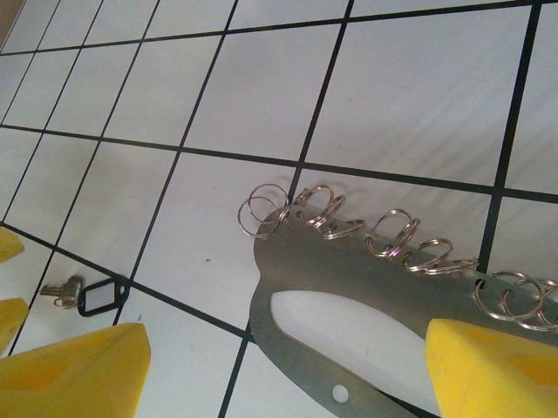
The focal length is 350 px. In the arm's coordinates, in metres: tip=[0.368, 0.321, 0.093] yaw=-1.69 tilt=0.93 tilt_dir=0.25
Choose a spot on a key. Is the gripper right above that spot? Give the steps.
Key: at (66, 292)
Where the gripper would land: (360, 343)
Offset right in the picture ≈ -0.218 m
Offset up in the picture ≈ 0.040 m
Picture right, in the arm's axes = (cos(yaw), sin(yaw)) = (cos(-1.69), sin(-1.69)) = (-0.119, -0.993)
Picture up, in the arm's axes = (-sin(yaw), cos(yaw)) = (0.993, -0.119)
Move = offset right × picture right + offset up × picture up = -0.218 × (-0.119, -0.993) + 0.040 × (0.993, -0.119) = (0.066, 0.212) m
Goal = tip + move = (0.368, 0.321) + (0.066, 0.212) = (0.434, 0.533) m
Length of the move = √(0.066² + 0.212²) = 0.222 m
Lined up (within 0.02 m)? 0.222 ≥ 0.02, so no
